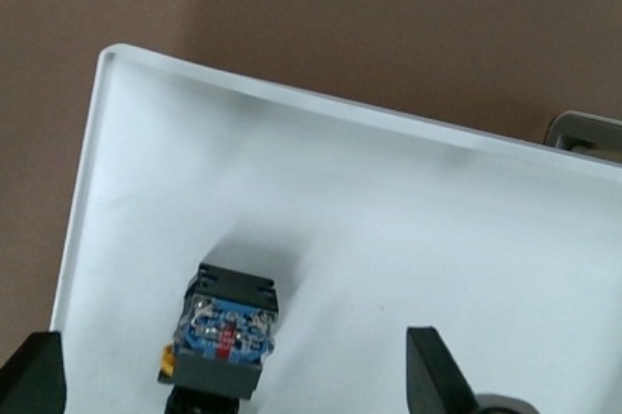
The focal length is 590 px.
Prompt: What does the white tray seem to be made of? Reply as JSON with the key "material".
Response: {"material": "plastic"}

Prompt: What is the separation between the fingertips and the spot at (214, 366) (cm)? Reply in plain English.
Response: Measured at the fingertips, my distance to the spot at (214, 366) is 6.6 cm.

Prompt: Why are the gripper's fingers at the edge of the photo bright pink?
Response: The gripper's fingers aren't pink; they are black.

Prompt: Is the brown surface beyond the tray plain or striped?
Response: Plain, without stripes

